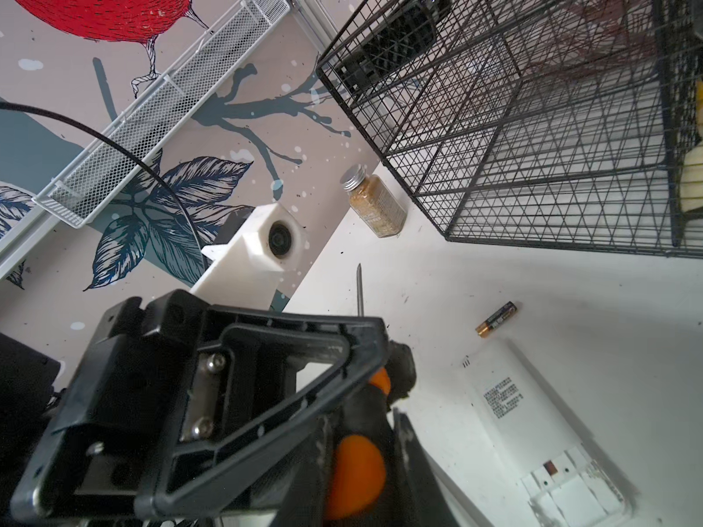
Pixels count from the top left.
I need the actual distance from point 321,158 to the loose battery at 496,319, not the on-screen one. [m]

around 0.522 m

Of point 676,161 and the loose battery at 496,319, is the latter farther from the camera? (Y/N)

Y

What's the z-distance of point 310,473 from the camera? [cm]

around 6.9 cm

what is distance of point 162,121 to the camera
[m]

around 0.471 m

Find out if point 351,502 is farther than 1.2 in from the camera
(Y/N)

Y

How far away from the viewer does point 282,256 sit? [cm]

around 18.2 cm

